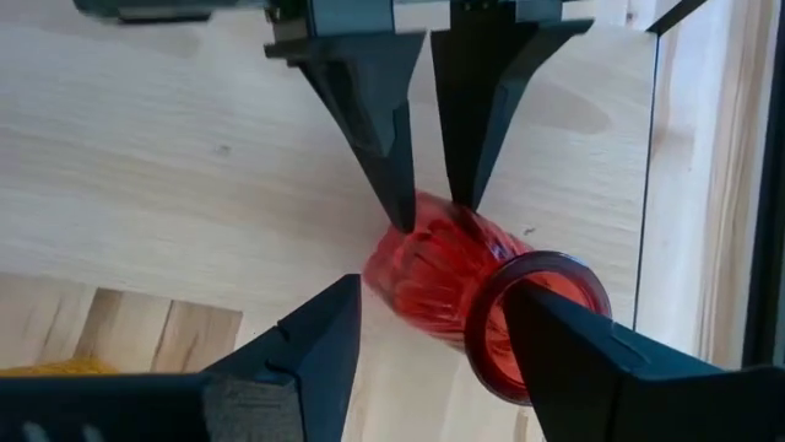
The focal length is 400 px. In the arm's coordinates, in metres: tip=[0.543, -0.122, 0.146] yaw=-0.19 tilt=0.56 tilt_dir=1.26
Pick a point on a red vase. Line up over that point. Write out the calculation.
Red vase: at (443, 270)
Going straight down, the gripper lands at: (421, 292)
Offset right in the image ≈ 0.008 m
Offset up in the image ≈ 0.008 m
Image right, in the arm's axes = (cos(yaw), sin(yaw)) = (cos(-0.19), sin(-0.19)) = (0.982, -0.189)
Image up, in the arm's axes = (-sin(yaw), cos(yaw)) = (0.189, 0.982)
Move = offset right × image right + offset up × image up = 0.008 × (0.982, -0.189) + 0.008 × (0.189, 0.982) = (0.009, 0.006) m
New position = tip + move = (0.543, -0.122) + (0.009, 0.006) = (0.552, -0.116) m
Length of the move = √(0.009² + 0.006²) = 0.011 m
Already lined up (within 0.02 m)? 0.011 < 0.02, so yes
